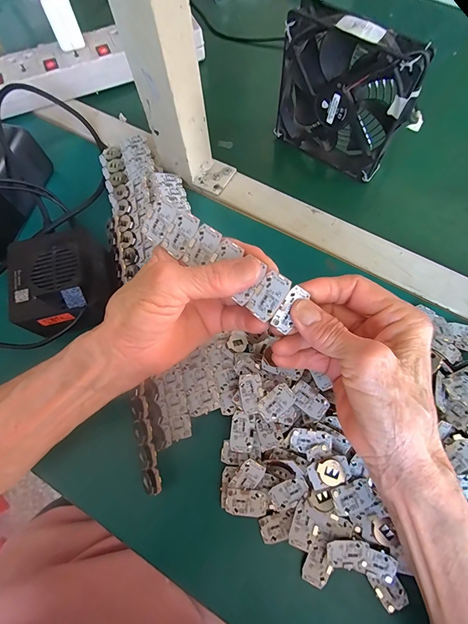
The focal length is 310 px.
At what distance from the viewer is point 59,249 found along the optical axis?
0.833 feet

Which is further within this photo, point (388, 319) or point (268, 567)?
point (268, 567)

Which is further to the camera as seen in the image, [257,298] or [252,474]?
[252,474]

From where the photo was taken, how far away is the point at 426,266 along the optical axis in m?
0.295

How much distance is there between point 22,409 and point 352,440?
0.705ft

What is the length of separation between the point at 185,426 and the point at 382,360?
152mm

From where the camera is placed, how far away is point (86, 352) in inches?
7.78

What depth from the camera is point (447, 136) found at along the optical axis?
36.6 cm

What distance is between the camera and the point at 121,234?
0.299 m

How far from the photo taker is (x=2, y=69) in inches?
14.83

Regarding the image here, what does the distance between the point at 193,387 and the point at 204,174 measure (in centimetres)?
22.9

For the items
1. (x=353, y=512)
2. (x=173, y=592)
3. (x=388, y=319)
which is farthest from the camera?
(x=173, y=592)

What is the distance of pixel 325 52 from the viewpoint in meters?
0.274

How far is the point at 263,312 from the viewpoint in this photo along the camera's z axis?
7.54 inches

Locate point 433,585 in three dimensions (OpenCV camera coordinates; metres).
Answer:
(0.109, 0.148, 0.162)

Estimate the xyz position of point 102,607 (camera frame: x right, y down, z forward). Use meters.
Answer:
(-0.112, 0.250, 0.258)

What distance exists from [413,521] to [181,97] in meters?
0.336

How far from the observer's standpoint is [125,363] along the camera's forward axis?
0.198 meters

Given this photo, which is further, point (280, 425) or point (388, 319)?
point (280, 425)

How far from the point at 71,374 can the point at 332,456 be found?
18.9cm

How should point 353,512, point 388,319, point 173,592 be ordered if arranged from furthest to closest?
point 173,592
point 353,512
point 388,319

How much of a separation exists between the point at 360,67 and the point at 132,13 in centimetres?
18.0

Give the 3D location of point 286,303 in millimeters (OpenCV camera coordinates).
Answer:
(32, -5, 190)
